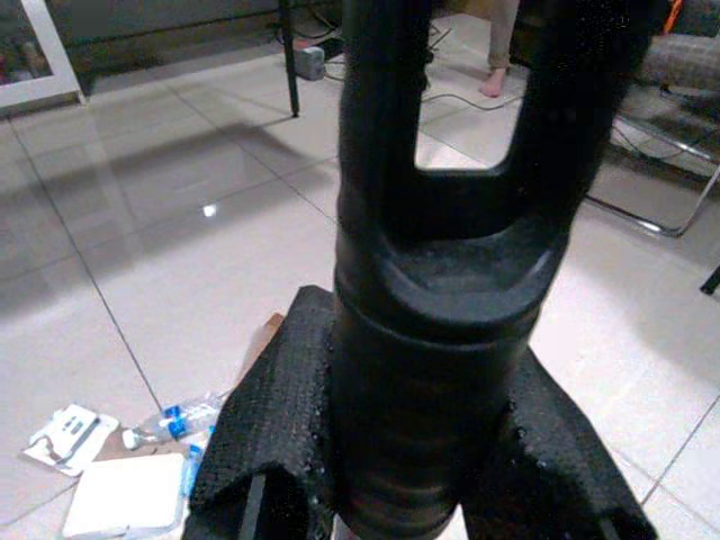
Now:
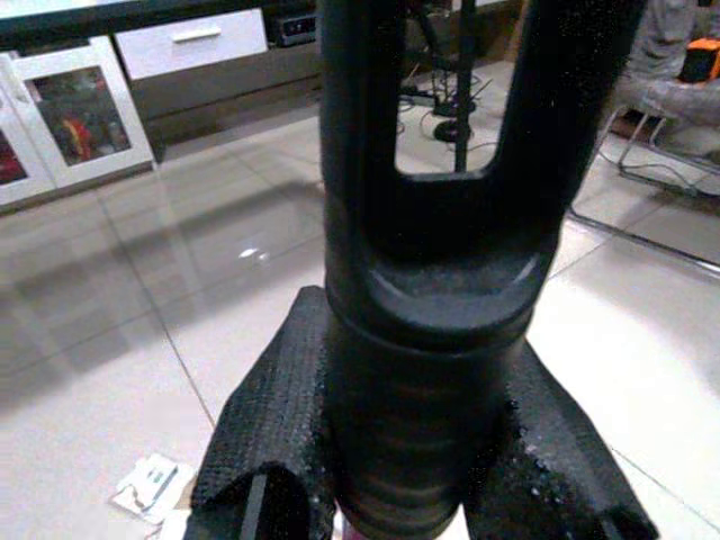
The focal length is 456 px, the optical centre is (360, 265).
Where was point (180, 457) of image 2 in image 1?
[102, 408]
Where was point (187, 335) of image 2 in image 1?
[116, 280]
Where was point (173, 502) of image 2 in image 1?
[93, 454]
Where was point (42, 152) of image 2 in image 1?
out of view
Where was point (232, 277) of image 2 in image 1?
[168, 221]
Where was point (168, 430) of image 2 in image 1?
[91, 379]
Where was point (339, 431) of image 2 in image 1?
on the gripper
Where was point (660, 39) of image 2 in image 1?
out of view
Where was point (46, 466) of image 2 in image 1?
out of view
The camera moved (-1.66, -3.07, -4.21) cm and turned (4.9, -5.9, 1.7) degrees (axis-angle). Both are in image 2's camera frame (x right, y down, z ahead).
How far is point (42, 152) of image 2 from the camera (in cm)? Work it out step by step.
In image 1: out of view, so can't triangulate
Depth by eye: about 152.3 cm
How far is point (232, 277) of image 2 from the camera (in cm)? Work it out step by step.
In image 1: (168, 221)
Lens distortion: small
Corrected for the turn = (168, 221) rotated by (-4.9, 5.9, -1.7) degrees = (221, 266)
Disparity in x = 221 - 232 = -11 px
Pixels from centre = 221 - 360 = -139 px
Depth = (focal length * move right - pixels from centre * move ahead) / disparity = (456 * (-1.66) - (-139) * (-4.21)) / (-11) = (-756.96 - 585.19) / (-11) = -1342.15 / (-11) = 122.0 cm
